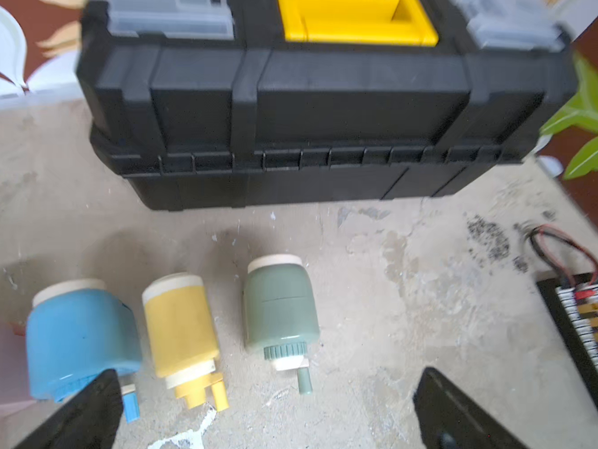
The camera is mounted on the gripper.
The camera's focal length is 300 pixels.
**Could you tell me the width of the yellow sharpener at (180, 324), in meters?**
~0.05 meters.

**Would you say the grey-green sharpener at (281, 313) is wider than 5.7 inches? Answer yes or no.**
No.

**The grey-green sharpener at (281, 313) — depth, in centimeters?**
~23 centimeters.

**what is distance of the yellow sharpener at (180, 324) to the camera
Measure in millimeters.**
~213 millimeters.

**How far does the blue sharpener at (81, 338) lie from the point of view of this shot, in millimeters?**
~202 millimeters.

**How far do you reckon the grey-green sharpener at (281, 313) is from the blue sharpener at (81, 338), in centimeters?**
~14 centimeters.

